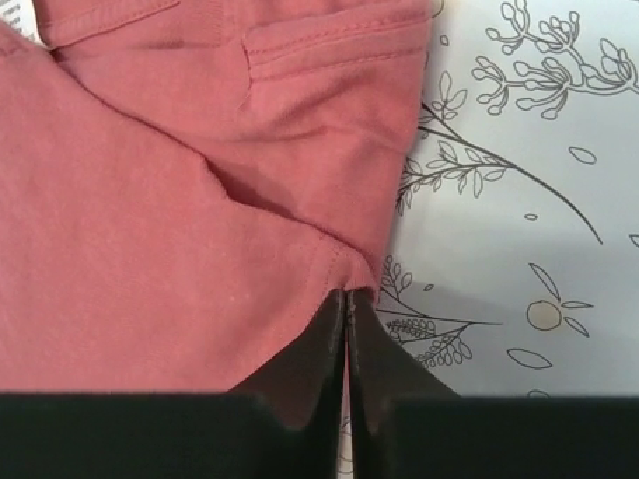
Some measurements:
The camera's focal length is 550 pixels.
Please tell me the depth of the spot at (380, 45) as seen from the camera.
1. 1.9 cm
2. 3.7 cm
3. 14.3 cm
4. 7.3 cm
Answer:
3.
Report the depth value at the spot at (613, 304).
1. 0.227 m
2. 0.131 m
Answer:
2.
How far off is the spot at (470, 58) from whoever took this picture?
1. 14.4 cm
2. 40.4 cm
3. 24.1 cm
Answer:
1.
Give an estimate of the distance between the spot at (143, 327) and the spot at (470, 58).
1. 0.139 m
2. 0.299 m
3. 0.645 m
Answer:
1.
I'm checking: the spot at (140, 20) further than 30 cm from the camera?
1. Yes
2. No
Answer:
2.
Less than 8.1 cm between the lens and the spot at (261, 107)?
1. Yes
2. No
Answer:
2.
